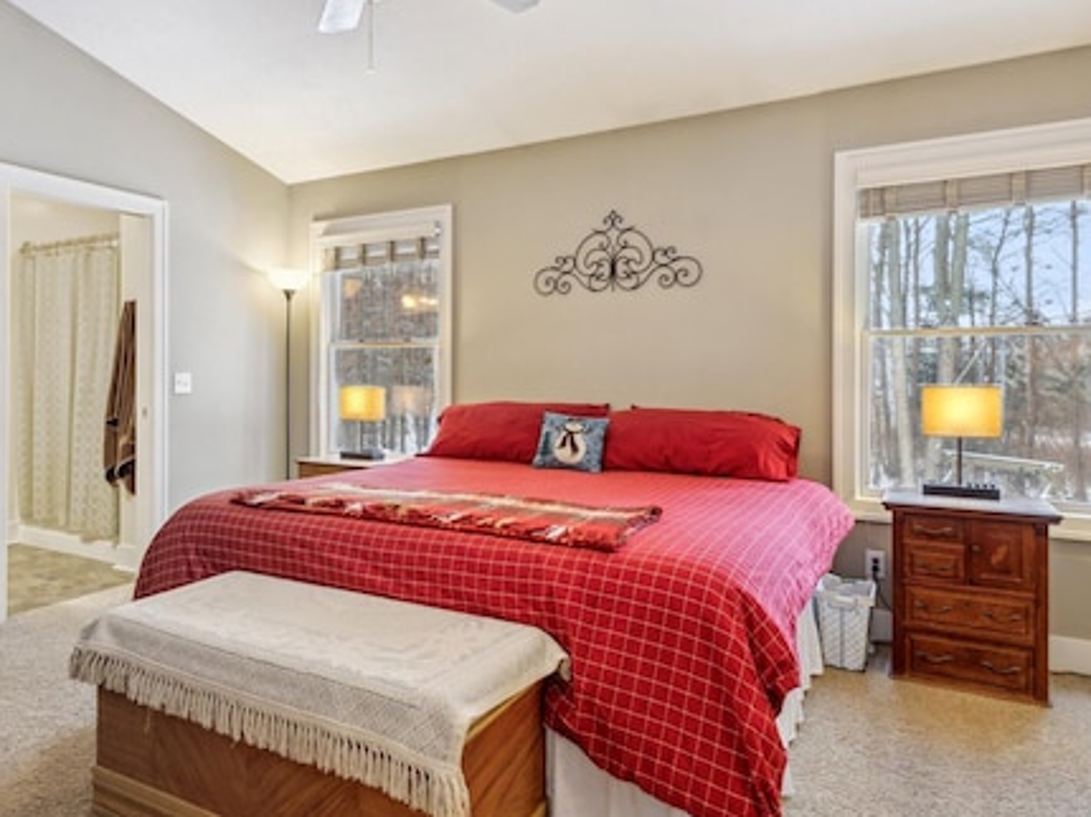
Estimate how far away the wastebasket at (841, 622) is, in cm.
306.4
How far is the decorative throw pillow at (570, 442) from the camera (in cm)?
356.2
